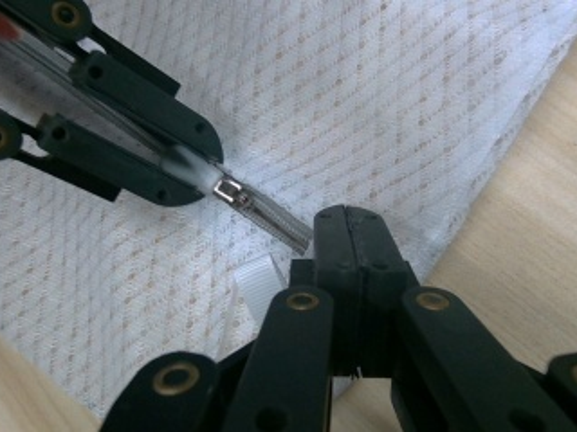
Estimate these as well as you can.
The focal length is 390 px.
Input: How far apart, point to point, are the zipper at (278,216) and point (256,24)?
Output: 6.2 cm
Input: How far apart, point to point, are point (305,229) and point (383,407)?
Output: 5.3 cm
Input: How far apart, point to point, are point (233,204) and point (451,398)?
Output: 7.8 cm
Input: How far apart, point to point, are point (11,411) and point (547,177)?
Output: 17.5 cm
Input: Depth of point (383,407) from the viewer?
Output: 10.3 cm
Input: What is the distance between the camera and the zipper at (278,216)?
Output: 11.3 cm
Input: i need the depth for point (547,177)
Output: 10.3 cm
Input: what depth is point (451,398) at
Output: 4.8 cm
